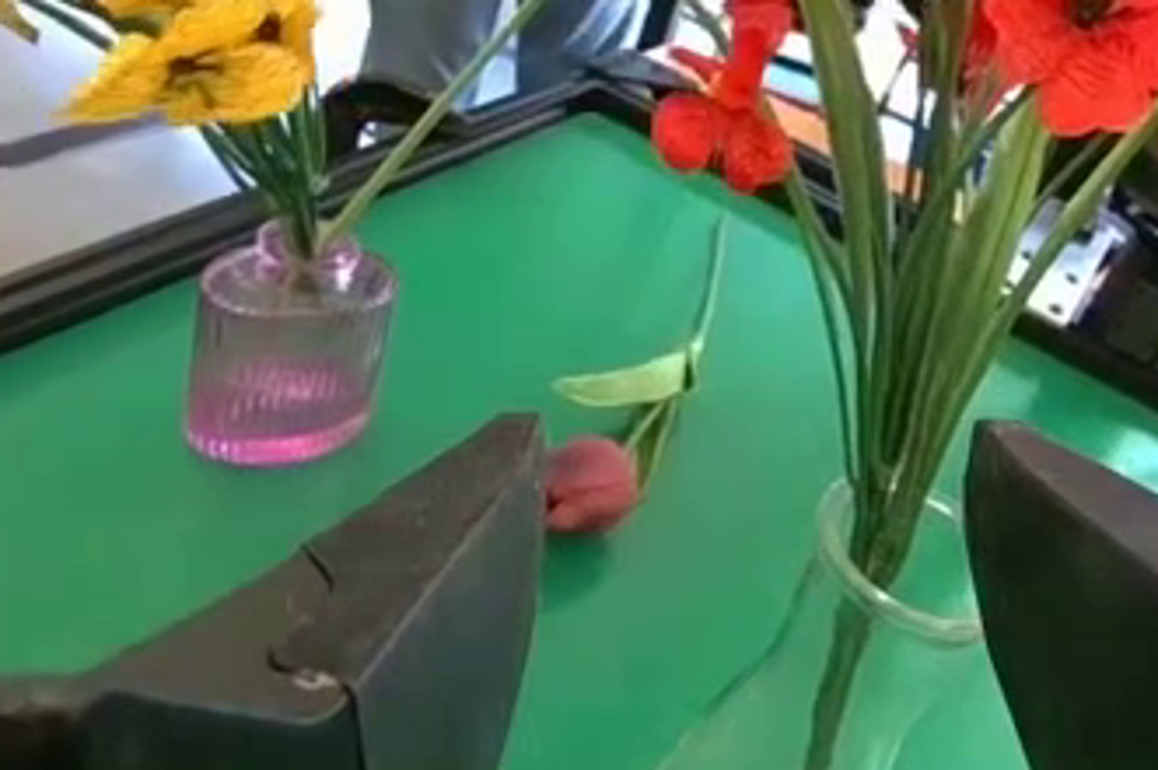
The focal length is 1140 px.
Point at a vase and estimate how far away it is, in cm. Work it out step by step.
Location: (292, 313)
Opposite edges: (197, 336), (381, 358)
Size in the image = sqrt((381 - 197)^2 + (358 - 336)^2) = 185 px
Real size: about 6.0 cm
Distance from the camera = focal length * real size / size in the image = 1140 * 6.0 / 185 = 37.0 cm
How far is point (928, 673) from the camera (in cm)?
24.3
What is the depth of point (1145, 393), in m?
0.64
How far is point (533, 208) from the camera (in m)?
0.62
